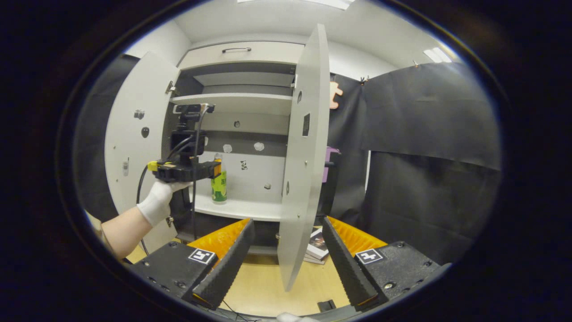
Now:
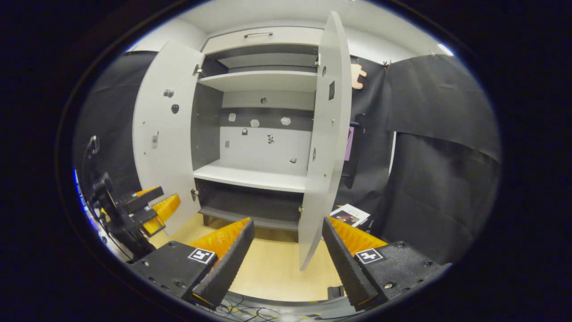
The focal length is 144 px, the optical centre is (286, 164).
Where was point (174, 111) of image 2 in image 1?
[144, 134]
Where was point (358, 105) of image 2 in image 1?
[333, 126]
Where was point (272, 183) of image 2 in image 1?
[246, 213]
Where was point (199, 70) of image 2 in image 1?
[172, 88]
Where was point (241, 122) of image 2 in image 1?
[213, 147]
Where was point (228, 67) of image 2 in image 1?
[203, 85]
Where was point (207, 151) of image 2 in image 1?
hidden
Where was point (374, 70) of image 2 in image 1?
[350, 88]
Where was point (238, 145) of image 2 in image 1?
hidden
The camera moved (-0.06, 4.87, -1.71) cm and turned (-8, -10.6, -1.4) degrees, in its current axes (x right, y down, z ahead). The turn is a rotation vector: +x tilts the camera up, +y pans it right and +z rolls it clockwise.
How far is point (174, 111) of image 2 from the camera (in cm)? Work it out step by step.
Same point in image 1: (144, 134)
Lens distortion: too large to triangulate
Estimated depth: about 33.2 cm
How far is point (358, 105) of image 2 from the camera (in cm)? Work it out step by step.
Same point in image 1: (333, 126)
Lens distortion: too large to triangulate
Estimated depth: about 87.0 cm
